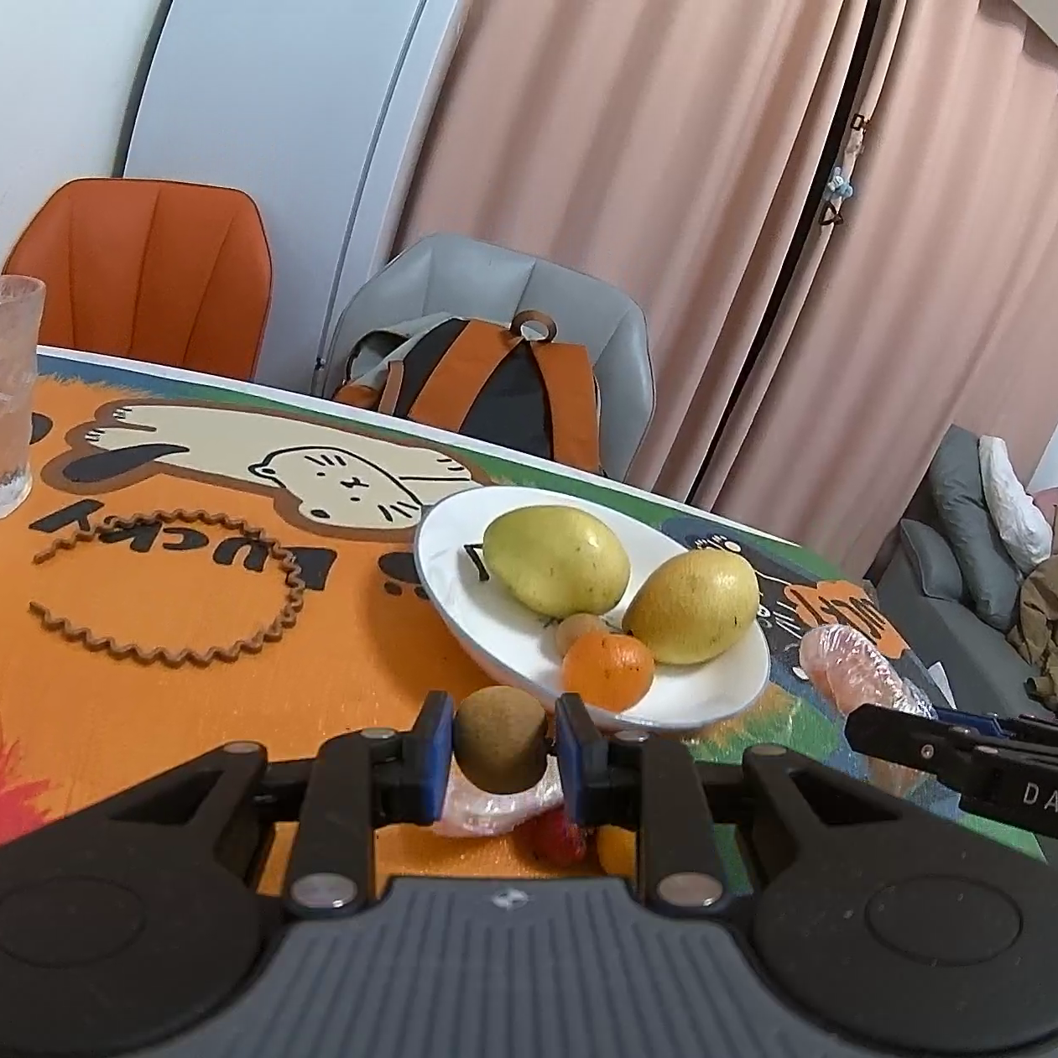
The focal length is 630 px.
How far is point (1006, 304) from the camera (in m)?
1.467
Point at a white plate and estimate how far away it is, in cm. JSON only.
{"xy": [692, 698], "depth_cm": 31.1}
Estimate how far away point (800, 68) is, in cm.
111.7
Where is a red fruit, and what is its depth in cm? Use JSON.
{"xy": [557, 842], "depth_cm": 21.4}
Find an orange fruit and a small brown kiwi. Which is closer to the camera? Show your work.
Orange fruit: pixel (608, 668), depth ≈ 27.6 cm
Small brown kiwi: pixel (502, 721), depth ≈ 13.4 cm
Comparison: 13.4 < 27.6
Closer to the camera: small brown kiwi
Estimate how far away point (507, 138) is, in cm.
127.9
